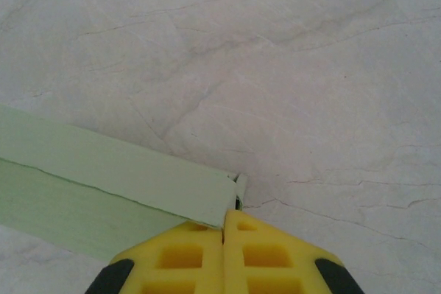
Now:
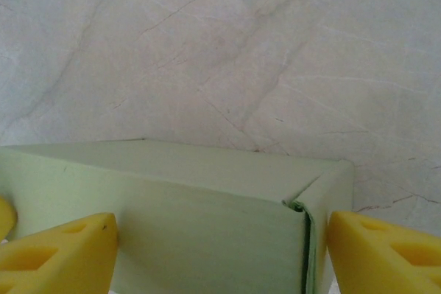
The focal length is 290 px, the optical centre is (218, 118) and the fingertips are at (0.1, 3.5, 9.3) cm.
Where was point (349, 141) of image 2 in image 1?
[241, 158]
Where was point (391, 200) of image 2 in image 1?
[261, 202]
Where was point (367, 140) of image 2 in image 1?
[252, 159]
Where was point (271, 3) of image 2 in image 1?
[203, 45]
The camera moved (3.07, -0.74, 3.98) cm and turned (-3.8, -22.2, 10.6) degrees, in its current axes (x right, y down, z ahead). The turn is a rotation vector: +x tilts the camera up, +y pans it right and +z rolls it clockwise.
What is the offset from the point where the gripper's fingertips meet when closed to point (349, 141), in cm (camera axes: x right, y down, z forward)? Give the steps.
Same point in image 1: (241, 158)
Lens distortion: small
With the camera's turn undone = (241, 158) rotated by (3.8, 22.2, -10.6) degrees = (369, 125)
Parallax in x = 369 - 349 = 20 px
Pixels from centre = 369 - 218 = 151 px
Depth = (focal length * move right - pixels from centre * move ahead) / parallax = (290 * 3.07 - 151 * 3.98) / 20 = (890.3 - 600.98) / 20 = 289.32 / 20 = 14.5 cm
Right of the camera = (x - centre x) * depth / focal length = (349 - 218) * 14.5 / 290 = 6.5 cm
Down from the camera = (y - centre y) * depth / focal length = (141 - 118) * 14.5 / 290 = 1.1 cm
Offset = (right, down, depth) - fingertips = (6.5, 1.1, 14.5) - (0.1, 3.5, 9.3) = (6.4, -2.4, 5.2) cm
Between the fingers? no
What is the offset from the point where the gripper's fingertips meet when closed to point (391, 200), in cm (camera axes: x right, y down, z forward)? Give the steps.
Same point in image 1: (261, 202)
Lens distortion: small
With the camera's turn undone = (261, 202) rotated by (3.8, 22.2, -10.6) degrees = (403, 171)
Parallax in y = 171 - 200 = -29 px
Pixels from centre = 171 - 118 = 53 px
Depth = (focal length * move down - pixels from centre * move ahead) / parallax = (290 * (-0.74) - 53 * 3.98) / (-29) = (-214.6 - 210.94) / (-29) = -425.54 / (-29) = 14.7 cm
Right of the camera = (x - centre x) * depth / focal length = (391 - 218) * 14.7 / 290 = 8.8 cm
Down from the camera = (y - centre y) * depth / focal length = (200 - 118) * 14.7 / 290 = 4.2 cm
Offset = (right, down, depth) - fingertips = (8.8, 4.2, 14.7) - (0.1, 3.5, 9.3) = (8.7, 0.7, 5.4) cm
Between the fingers? no
